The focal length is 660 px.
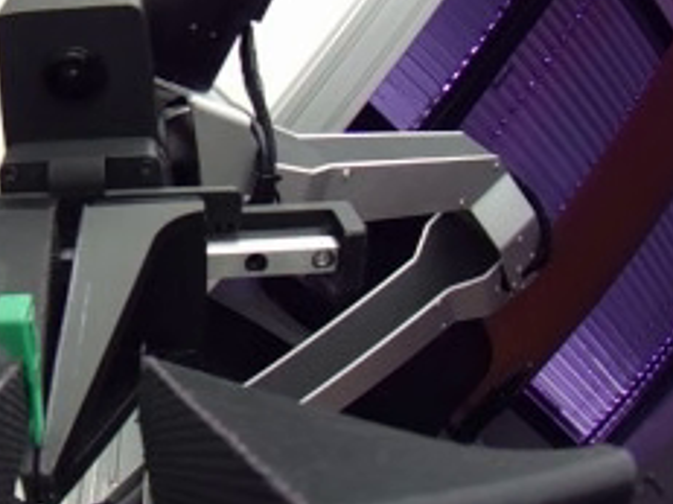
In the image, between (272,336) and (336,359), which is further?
(272,336)

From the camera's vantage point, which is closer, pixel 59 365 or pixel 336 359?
pixel 59 365

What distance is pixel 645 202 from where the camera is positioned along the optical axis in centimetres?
231.9

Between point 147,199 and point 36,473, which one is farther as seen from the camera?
point 147,199

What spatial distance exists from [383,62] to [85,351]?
2.253 feet

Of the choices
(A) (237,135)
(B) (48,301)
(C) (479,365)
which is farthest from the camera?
(C) (479,365)

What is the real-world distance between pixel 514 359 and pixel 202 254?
7.105 feet

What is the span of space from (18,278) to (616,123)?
3.010m

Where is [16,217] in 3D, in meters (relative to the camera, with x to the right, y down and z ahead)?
(-0.080, -0.008, 0.152)

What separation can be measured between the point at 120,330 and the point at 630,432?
3.898m

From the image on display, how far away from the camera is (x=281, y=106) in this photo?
0.748 meters

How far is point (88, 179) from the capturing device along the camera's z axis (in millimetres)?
172

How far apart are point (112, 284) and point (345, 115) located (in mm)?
653

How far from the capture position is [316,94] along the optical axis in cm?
75.0

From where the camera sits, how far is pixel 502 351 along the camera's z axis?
2177mm

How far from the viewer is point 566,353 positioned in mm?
3255

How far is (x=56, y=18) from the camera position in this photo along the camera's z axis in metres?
0.159

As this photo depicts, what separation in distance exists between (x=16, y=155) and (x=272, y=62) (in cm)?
61.5

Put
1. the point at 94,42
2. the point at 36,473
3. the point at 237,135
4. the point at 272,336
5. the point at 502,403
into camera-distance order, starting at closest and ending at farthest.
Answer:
the point at 36,473, the point at 94,42, the point at 237,135, the point at 272,336, the point at 502,403

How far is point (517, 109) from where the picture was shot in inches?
102.67

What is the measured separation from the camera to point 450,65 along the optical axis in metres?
2.641

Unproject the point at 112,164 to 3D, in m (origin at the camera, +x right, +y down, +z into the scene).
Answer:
(-0.063, -0.025, 0.176)

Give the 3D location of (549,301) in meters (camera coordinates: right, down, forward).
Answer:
(0.773, 0.180, 2.280)
